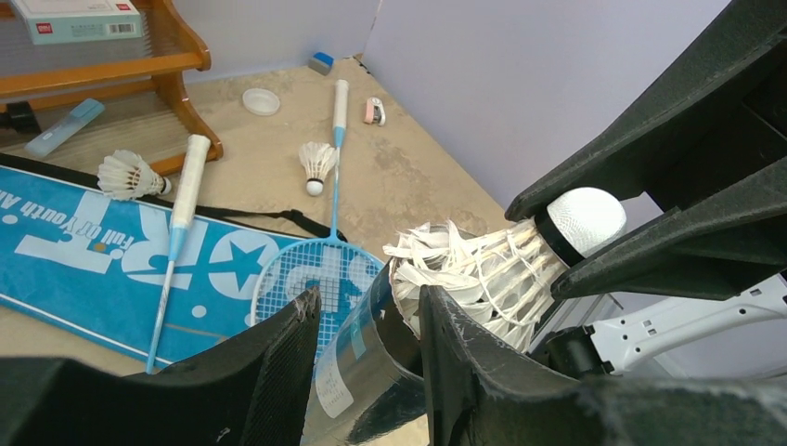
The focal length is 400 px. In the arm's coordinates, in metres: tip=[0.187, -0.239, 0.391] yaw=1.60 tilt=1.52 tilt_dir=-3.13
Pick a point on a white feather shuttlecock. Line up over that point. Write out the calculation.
White feather shuttlecock: pixel (496, 269)
Where the gripper would land: (359, 323)
Gap right in the picture ≈ 0.036 m
Gap up in the picture ≈ 0.003 m
Picture right, in the arm's axes = (cos(yaw), sin(yaw)) = (cos(1.60), sin(1.60)) = (-0.029, 1.000)
Picture up, in the arm's axes = (-sin(yaw), cos(yaw)) = (-1.000, -0.029)
Move = gap right × picture right + gap up × picture up = 0.036 × (-0.029, 1.000) + 0.003 × (-1.000, -0.029) = (-0.004, 0.036) m
New position = tip + move = (0.187, -0.239) + (-0.004, 0.036) = (0.183, -0.203) m
Length of the move = √((-0.004)² + 0.036²) = 0.036 m
Already lined up (within 0.02 m)? 0.036 ≥ 0.02, so no
